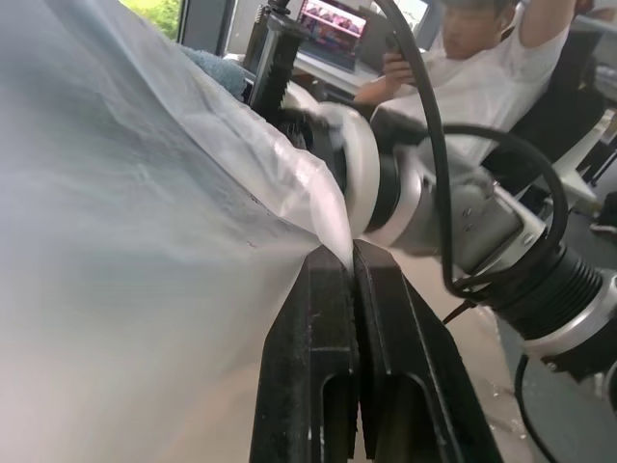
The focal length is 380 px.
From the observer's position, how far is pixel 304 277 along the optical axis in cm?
7.5

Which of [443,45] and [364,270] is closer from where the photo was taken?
[364,270]

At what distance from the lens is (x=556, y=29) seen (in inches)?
32.57

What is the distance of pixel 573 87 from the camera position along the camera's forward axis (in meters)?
0.88

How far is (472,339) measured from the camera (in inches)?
12.25

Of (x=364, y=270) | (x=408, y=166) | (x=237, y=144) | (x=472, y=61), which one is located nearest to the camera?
(x=364, y=270)

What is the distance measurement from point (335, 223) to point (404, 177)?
0.340 ft

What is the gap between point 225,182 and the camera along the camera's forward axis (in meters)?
0.11

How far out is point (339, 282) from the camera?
73 millimetres

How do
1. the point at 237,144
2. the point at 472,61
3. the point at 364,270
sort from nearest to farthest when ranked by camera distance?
the point at 364,270
the point at 237,144
the point at 472,61

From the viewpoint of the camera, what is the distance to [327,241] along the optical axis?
88 mm

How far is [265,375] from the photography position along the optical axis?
60mm

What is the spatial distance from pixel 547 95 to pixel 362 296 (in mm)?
1058

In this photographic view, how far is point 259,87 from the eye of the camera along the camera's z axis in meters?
0.15

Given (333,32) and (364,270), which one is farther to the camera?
(333,32)

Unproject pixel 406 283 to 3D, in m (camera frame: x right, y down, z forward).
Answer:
(0.019, 0.009, 0.073)

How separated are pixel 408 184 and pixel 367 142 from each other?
1.29 inches

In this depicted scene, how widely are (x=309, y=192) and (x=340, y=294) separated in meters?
0.04

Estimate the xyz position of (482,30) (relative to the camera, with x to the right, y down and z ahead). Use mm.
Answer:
(408, -485, 877)

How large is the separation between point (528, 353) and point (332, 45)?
981mm

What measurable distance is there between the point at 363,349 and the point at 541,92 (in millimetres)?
1048

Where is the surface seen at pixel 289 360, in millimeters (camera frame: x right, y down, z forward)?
(-3, 20, 60)

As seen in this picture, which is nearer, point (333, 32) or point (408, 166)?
point (408, 166)
